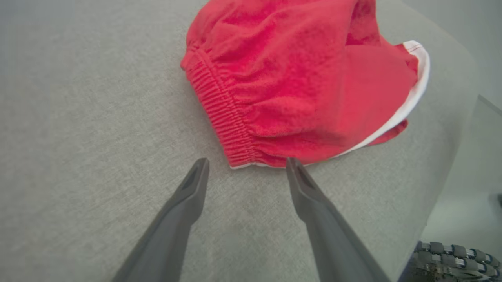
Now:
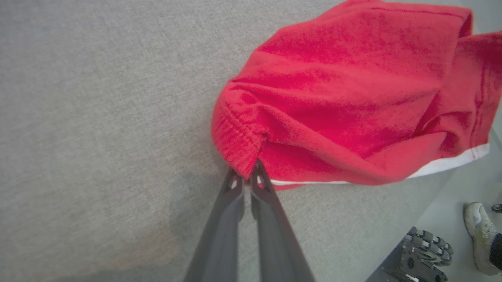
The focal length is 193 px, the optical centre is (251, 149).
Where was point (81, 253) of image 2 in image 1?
out of view
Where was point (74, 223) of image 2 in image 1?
out of view
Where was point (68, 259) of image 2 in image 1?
out of view
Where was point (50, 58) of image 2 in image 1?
out of view
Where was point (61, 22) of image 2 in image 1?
out of view
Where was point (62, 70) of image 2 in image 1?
out of view
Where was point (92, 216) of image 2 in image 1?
out of view
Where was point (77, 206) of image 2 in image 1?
out of view
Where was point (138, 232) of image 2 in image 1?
out of view
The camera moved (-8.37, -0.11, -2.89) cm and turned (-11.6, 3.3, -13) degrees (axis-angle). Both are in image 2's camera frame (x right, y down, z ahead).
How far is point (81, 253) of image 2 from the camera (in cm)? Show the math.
In image 1: out of view, so can't triangulate
Estimated depth ≈ 9.6 cm
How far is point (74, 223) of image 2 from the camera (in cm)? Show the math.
In image 1: out of view, so can't triangulate
Estimated depth ≈ 9.7 cm
